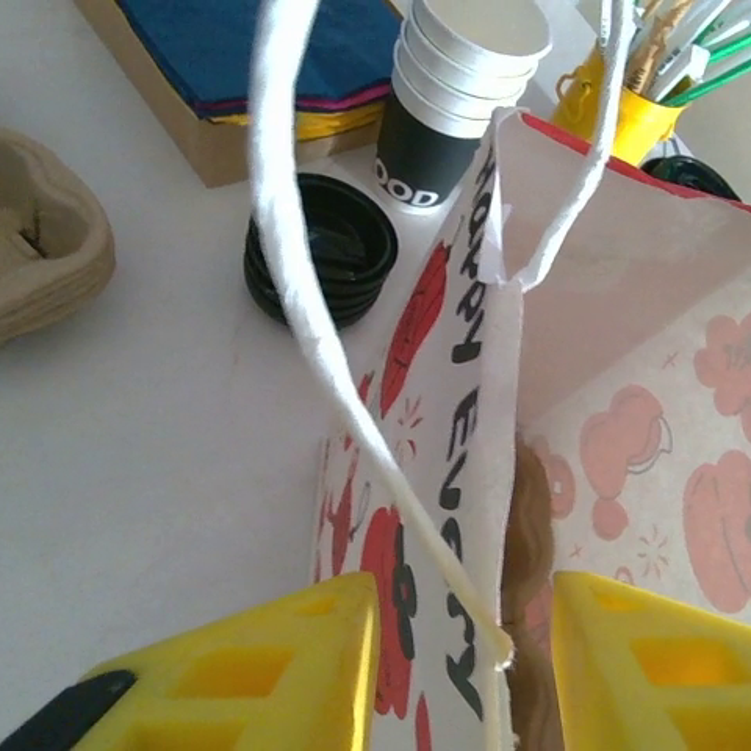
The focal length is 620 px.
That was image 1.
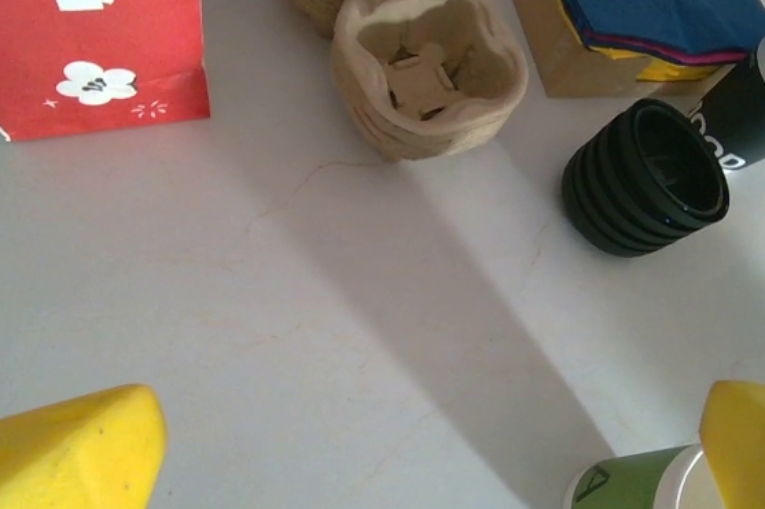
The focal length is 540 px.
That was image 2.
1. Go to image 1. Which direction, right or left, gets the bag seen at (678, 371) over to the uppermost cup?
Left
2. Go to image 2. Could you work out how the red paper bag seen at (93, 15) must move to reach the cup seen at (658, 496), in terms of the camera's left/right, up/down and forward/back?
243 mm to the right, 206 mm down and 9 mm back
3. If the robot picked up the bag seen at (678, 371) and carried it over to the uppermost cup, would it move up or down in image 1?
Up
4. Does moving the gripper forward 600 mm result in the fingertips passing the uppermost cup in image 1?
Yes
